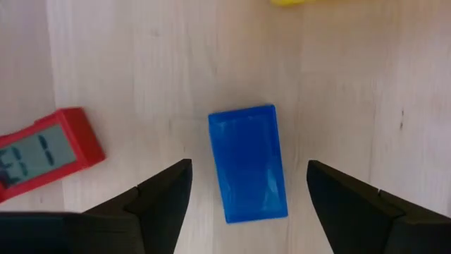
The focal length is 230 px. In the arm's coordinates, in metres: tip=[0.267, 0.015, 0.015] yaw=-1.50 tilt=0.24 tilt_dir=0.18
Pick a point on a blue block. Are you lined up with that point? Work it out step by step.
Blue block: at (247, 164)
Spot straight below the gripper: (247, 163)
Error right in the picture ≈ 0.000 m
Error up in the picture ≈ 0.000 m
Picture right, in the arm's axes = (cos(yaw), sin(yaw)) = (cos(-1.50), sin(-1.50)) = (0.071, -0.997)
Picture up, in the arm's axes = (-sin(yaw), cos(yaw)) = (0.997, 0.071)
Move = error right · picture right + error up · picture up = 0.000 · (0.071, -0.997) + 0.000 · (0.997, 0.071) = (0.000, 0.000) m
Goal = tip + move = (0.267, 0.015) + (0.000, 0.000) = (0.267, 0.015) m
Length of the move = √(0.000² + 0.000²) = 0.000 m
Lined up (within 0.02 m)? 0.000 < 0.02, so yes
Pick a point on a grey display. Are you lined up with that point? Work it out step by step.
Grey display: at (43, 152)
Spot straight below the gripper: (247, 163)
Error right in the picture ≈ -0.114 m
Error up in the picture ≈ 0.005 m
Picture right, in the arm's axes = (cos(yaw), sin(yaw)) = (cos(-1.50), sin(-1.50)) = (0.071, -0.997)
Picture up, in the arm's axes = (-sin(yaw), cos(yaw)) = (0.997, 0.071)
Move = error right · picture right + error up · picture up = -0.114 · (0.071, -0.997) + 0.005 · (0.997, 0.071) = (-0.003, 0.114) m
Goal = tip + move = (0.267, 0.015) + (-0.003, 0.114) = (0.264, 0.129) m
Length of the move = √((-0.003)² + 0.114²) = 0.114 m
Lined up (within 0.02 m)? 0.114 ≥ 0.02, so no
